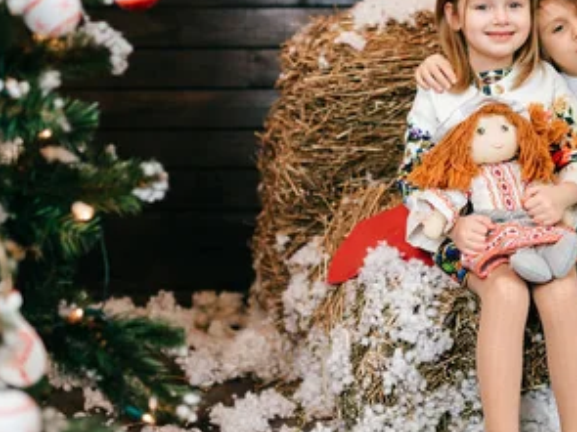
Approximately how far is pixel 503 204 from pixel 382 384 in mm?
478

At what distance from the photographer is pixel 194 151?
4.23 metres

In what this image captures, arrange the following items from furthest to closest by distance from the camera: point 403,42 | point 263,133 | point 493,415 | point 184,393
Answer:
point 263,133
point 403,42
point 493,415
point 184,393

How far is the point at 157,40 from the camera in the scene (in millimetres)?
4178

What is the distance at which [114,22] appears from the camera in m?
4.16

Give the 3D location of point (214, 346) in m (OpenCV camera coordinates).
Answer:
(-0.22, 0.39, 3.52)

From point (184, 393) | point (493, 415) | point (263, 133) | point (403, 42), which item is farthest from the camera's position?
point (263, 133)

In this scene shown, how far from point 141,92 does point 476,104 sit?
1.83 metres

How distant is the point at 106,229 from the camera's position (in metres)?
4.27

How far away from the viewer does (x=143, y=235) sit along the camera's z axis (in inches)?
169

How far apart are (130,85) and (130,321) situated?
2490mm

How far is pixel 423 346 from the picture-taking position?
2595 mm

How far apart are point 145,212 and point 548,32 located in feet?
6.36

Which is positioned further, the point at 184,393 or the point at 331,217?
the point at 331,217

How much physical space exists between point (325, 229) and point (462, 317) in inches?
26.4

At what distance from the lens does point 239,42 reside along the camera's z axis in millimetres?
4166

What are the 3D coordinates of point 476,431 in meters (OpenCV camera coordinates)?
(0.42, 0.48, 2.66)

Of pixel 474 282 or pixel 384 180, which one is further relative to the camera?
pixel 384 180

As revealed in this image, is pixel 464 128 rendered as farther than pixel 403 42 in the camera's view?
No

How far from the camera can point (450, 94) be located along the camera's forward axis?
2699mm

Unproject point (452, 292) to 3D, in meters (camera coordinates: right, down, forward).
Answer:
(0.36, 0.17, 2.62)

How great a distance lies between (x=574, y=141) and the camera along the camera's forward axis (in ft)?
8.66

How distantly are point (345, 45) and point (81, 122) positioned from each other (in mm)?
1536
